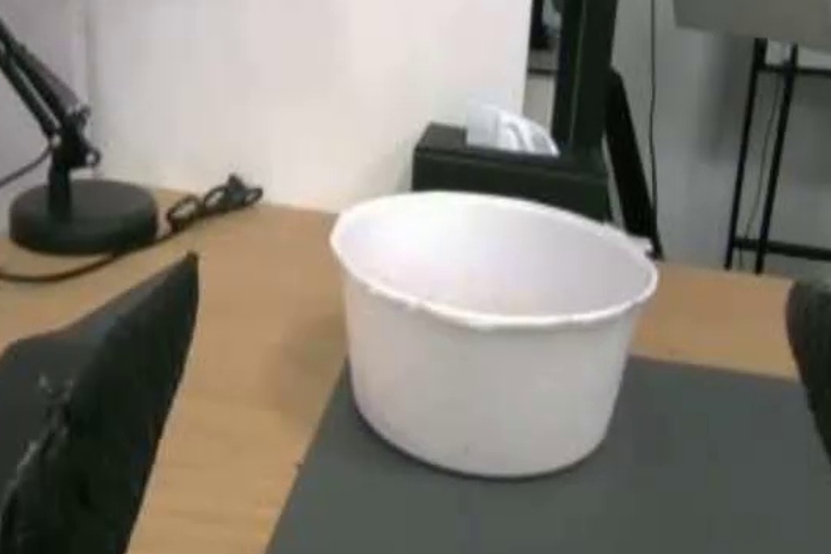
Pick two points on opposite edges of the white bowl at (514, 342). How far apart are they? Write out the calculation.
True size ~ 18.6 cm
Opposite edges: (342, 295), (623, 372)
Size in pixels = sqrt((623 - 342)**2 + (372 - 295)**2) = 291 px
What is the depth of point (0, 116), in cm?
92.8
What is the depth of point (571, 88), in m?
1.02
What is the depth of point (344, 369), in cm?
59.8
